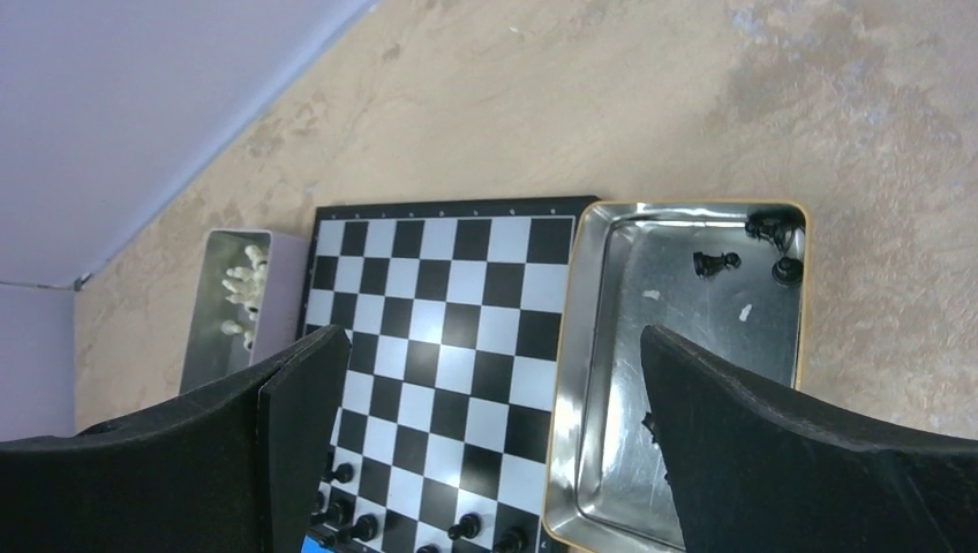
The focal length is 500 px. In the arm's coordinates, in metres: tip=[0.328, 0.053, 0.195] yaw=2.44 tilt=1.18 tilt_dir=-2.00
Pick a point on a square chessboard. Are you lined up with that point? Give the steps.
Square chessboard: pixel (436, 277)
Where the gripper would land, going straight down: (664, 362)
Error right in the image ≈ -0.160 m
Error up in the image ≈ 0.067 m
Image right, in the arm's axes = (cos(yaw), sin(yaw)) = (cos(2.44), sin(2.44)) = (-0.764, 0.645)
Image up, in the arm's axes = (-sin(yaw), cos(yaw)) = (-0.645, -0.764)
Move = error right × image right + error up × image up = -0.160 × (-0.764, 0.645) + 0.067 × (-0.645, -0.764) = (0.079, -0.154) m
Goal = tip + move = (0.328, 0.053) + (0.079, -0.154) = (0.407, -0.101) m
Length of the move = √(0.079² + (-0.154)²) = 0.173 m
Lined up (within 0.02 m)? 0.173 ≥ 0.02, so no
